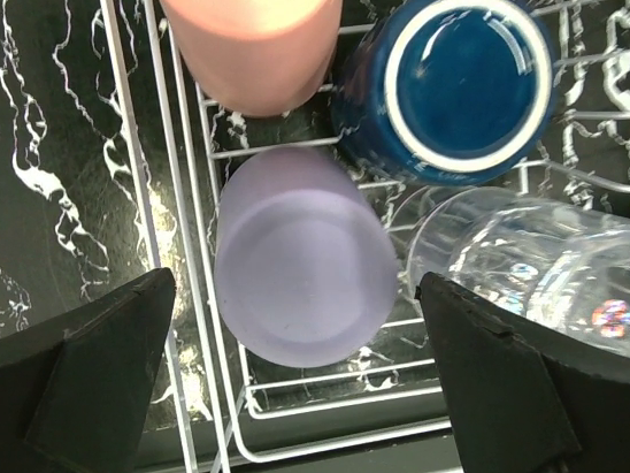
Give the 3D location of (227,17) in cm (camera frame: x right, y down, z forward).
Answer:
(-2.5, -6.3, 12.7)

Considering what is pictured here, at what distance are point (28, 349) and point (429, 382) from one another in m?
0.28

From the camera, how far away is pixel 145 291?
12.1 cm

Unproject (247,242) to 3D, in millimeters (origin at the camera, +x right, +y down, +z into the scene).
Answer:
(-22, 2, 144)

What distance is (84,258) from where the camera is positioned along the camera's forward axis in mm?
279

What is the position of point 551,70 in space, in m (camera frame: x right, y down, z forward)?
(0.097, -0.068, 0.184)

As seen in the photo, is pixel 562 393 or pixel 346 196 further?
pixel 346 196

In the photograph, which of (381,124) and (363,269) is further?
(381,124)

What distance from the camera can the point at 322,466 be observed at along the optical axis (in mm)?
315

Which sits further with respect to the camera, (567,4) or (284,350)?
(567,4)

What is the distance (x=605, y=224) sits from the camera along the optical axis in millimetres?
154

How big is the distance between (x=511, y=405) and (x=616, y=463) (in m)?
0.03

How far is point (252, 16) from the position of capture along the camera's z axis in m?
0.13

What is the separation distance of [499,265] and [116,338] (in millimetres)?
134

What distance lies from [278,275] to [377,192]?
0.539ft

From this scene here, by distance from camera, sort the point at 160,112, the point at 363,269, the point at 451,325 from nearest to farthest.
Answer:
the point at 451,325 < the point at 363,269 < the point at 160,112

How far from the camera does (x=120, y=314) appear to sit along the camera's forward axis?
0.10 metres

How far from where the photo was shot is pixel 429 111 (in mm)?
182

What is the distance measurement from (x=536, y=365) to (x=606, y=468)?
19 millimetres

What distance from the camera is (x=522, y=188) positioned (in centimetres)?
30.6

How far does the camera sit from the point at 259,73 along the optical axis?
166 millimetres

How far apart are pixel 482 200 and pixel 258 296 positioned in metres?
0.12

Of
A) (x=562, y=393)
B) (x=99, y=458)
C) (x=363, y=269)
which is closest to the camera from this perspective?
(x=562, y=393)
